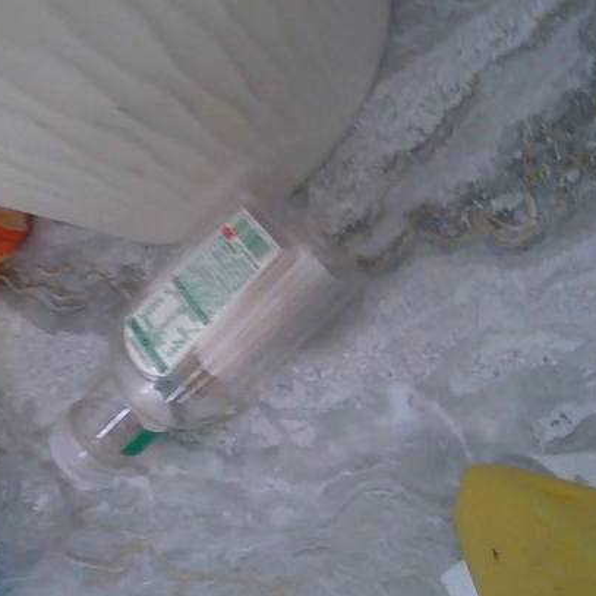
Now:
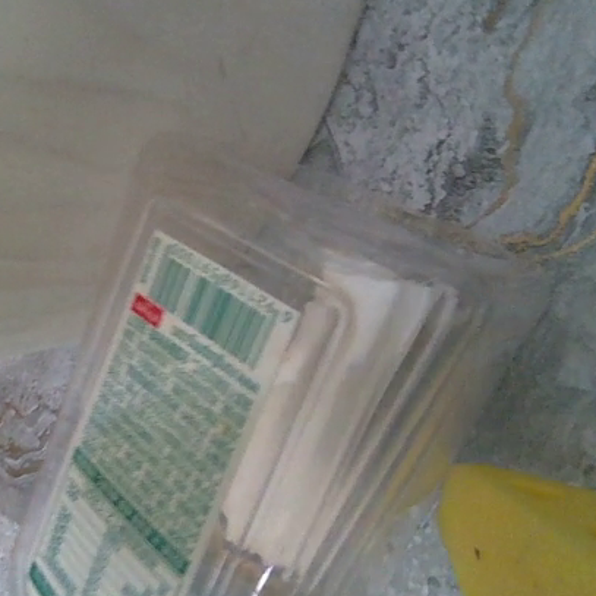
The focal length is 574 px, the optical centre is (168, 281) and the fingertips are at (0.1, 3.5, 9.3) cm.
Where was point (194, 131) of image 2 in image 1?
[260, 169]
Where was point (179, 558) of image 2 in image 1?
[207, 319]
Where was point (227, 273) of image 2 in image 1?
[263, 229]
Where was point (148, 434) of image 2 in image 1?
[211, 275]
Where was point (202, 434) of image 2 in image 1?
[233, 280]
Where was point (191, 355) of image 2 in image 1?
[239, 252]
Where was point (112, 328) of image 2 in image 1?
[209, 235]
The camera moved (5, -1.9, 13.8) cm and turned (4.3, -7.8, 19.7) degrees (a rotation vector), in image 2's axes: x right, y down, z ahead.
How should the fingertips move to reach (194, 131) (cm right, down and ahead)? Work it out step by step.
Same point in image 1: (260, 169)
Lens distortion: small
With the camera's turn undone = (260, 169) rotated by (-4.3, 7.8, -19.7) degrees = (302, 172)
Disparity in x = 302 - 194 = 108 px
Pixels from centre = 302 - 168 = 134 px
Depth = (focal length * move right - pixels from centre * move ahead) / disparity = (574 * 5 - 134 * 13.8) / 108 = (2870 - 1849.2) / 108 = 1020.8 / 108 = 9.5 cm
Right of the camera = (x - centre x) * depth / focal length = (194 - 168) * 9.5 / 574 = 0.4 cm
Down from the camera = (y - centre y) * depth / focal length = (131 - 281) * 9.5 / 574 = -2.5 cm
From the fingertips = (right, down, depth) - fingertips = (0.4, -2.5, 9.5) - (0.1, 3.5, 9.3) = (0.3, -6.0, 0.2) cm
Is that point where the fingertips would close? no
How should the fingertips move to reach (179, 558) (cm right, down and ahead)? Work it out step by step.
Same point in image 1: (207, 319)
Lens distortion: small
With the camera's turn undone = (207, 319) rotated by (-4.3, 7.8, -19.7) degrees = (304, 334)
Disparity in y = 334 - 558 = -224 px
Pixels from centre = 334 - 281 = 53 px
Depth = (focal length * move down - pixels from centre * move ahead) / disparity = (574 * (-1.9) - 53 * 13.8) / (-224) = (-1090.6 - 731.4) / (-224) = -1822 / (-224) = 8.1 cm
Right of the camera = (x - centre x) * depth / focal length = (179 - 168) * 8.1 / 574 = 0.2 cm
Down from the camera = (y - centre y) * depth / focal length = (558 - 281) * 8.1 / 574 = 3.9 cm
From the fingertips = (right, down, depth) - fingertips = (0.2, 3.9, 8.1) - (0.1, 3.5, 9.3) = (0.1, 0.4, -1.2) cm
Is that point where the fingertips would close? yes
